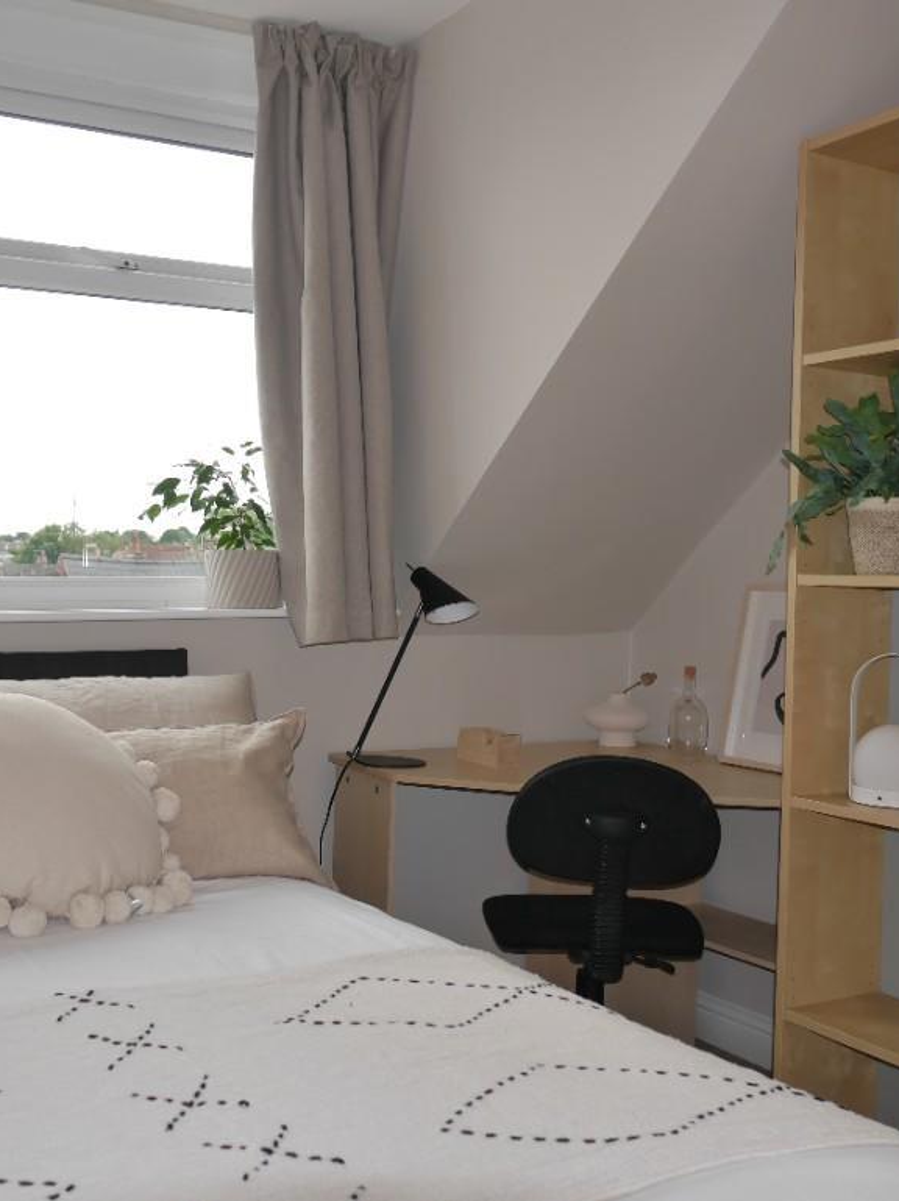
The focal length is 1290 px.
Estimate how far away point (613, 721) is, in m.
3.366
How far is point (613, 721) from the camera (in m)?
3.366
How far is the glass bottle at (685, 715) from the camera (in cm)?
326.2
